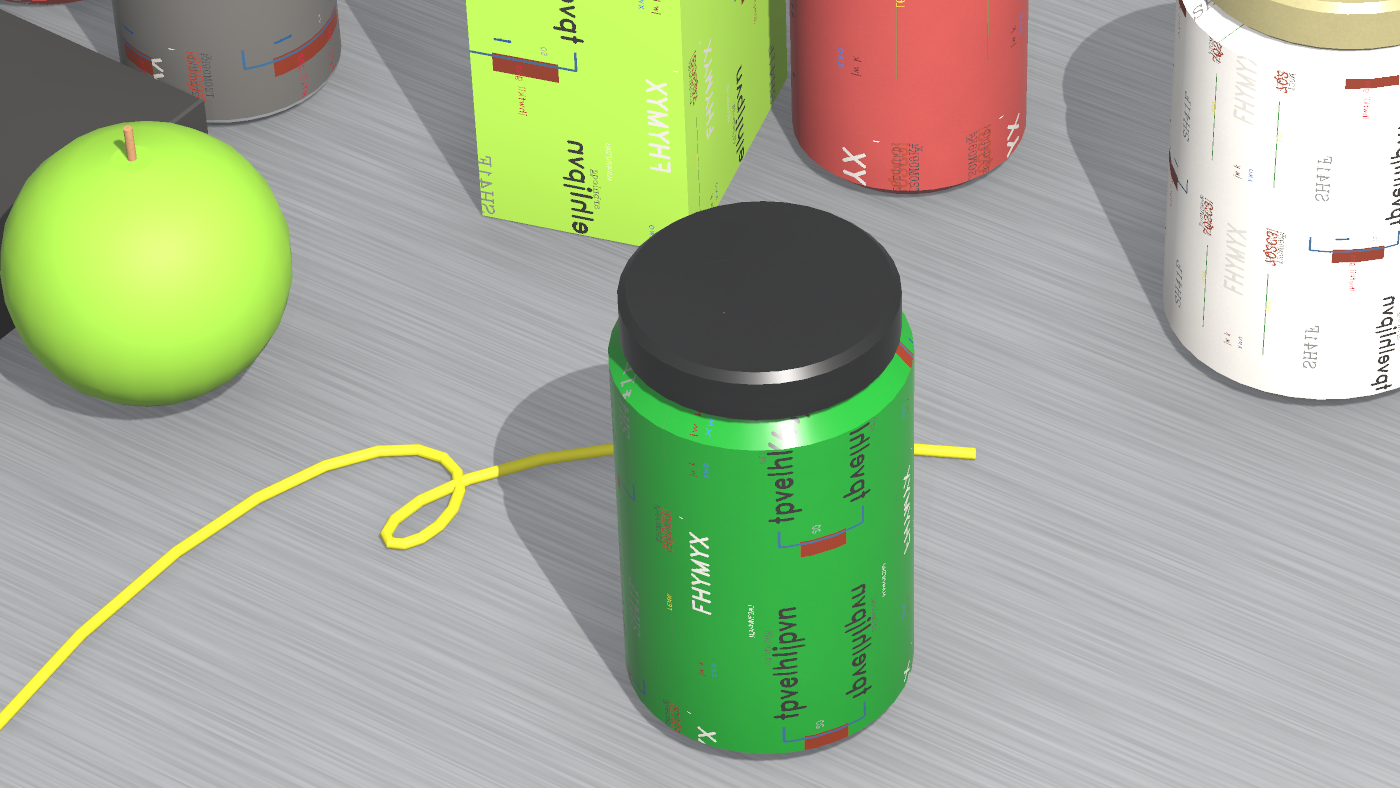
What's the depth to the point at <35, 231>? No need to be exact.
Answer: 123 cm.
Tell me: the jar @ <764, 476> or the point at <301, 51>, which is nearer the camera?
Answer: The jar @ <764, 476>.
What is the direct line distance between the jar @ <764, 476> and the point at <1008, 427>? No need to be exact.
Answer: 17 cm.
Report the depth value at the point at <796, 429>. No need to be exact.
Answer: 109 cm.
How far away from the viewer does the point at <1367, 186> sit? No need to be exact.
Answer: 120 cm.
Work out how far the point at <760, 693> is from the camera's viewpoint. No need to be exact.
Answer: 114 cm.
